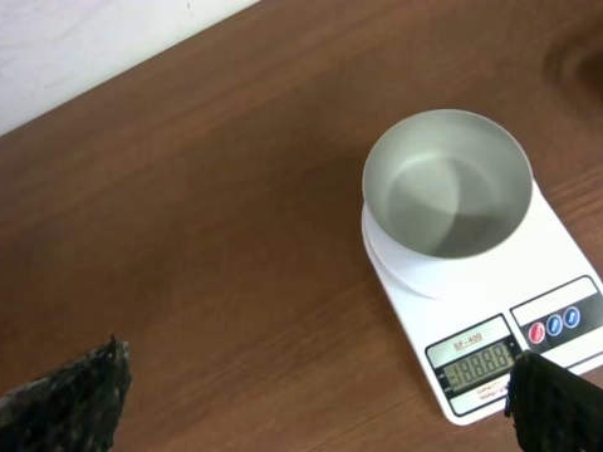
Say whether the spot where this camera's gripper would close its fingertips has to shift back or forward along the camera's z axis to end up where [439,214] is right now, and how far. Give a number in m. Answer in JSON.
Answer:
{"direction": "forward", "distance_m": 0.230}

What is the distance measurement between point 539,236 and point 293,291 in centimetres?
21.5

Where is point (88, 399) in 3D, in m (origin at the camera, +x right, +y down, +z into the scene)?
(-0.042, 0.034, 0.082)

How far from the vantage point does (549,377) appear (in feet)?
0.263

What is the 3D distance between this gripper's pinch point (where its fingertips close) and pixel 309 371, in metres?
0.270

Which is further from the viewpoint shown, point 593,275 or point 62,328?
point 62,328

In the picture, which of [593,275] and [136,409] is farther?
[136,409]

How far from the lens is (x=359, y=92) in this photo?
439 mm

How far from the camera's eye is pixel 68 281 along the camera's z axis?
1.438 feet

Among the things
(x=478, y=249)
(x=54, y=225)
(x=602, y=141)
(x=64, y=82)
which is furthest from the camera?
(x=64, y=82)

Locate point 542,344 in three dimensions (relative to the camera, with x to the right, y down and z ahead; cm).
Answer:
(18.3, 9.1, 29.8)

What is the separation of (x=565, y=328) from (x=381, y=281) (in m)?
0.145

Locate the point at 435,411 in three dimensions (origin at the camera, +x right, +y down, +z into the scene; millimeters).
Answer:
(106, 147, 316)

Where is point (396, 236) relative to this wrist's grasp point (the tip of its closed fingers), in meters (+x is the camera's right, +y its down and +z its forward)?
(0.071, -0.025, 0.225)

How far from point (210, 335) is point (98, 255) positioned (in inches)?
6.27

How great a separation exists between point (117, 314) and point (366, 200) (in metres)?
0.277

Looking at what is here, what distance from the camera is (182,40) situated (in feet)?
1.734

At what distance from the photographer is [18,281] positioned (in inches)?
17.84

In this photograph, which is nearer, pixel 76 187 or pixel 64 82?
pixel 76 187

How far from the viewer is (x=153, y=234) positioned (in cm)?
43.5

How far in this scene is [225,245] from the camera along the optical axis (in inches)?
16.17

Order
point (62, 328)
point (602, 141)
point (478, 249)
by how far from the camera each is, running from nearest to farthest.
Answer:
point (478, 249) → point (602, 141) → point (62, 328)

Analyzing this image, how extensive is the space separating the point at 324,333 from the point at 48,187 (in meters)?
0.370

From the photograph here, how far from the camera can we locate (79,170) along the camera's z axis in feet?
1.610

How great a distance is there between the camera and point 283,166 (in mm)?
428

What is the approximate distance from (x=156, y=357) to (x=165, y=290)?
6.3 cm

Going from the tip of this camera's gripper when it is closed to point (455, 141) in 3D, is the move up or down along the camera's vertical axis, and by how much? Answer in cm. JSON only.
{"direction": "up", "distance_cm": 10.3}
